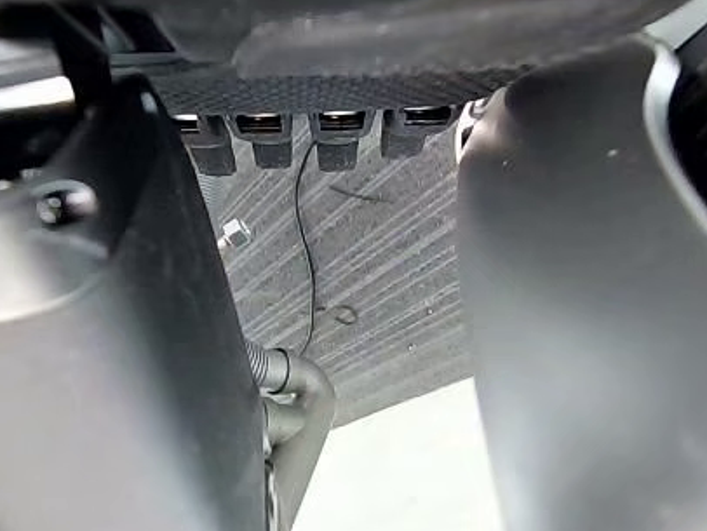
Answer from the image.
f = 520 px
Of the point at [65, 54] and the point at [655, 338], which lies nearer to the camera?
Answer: The point at [65, 54]
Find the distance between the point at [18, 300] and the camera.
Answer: Approx. 42 millimetres
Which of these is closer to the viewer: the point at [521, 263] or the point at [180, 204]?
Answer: The point at [180, 204]
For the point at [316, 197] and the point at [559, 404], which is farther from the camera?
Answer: The point at [316, 197]
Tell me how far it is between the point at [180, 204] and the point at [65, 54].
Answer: Approx. 19 millimetres
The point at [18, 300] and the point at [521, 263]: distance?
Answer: Approx. 74 millimetres
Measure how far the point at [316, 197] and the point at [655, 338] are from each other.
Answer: Approx. 717 millimetres
